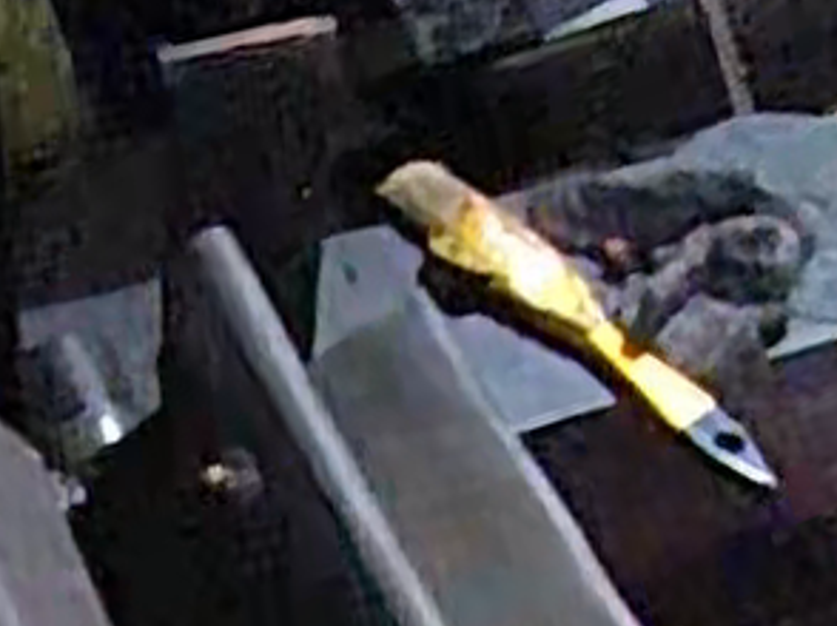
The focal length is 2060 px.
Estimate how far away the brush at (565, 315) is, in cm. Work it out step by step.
Opposite edges: (376, 186), (777, 479)
Actual size across the view ≈ 17.1 cm
Size in pixels = √((777 − 376)² + (479 − 186)²) = 497 px
Depth = focal length × actual size / size in pixels = 2060 × 17.1 / 497 = 70.9 cm
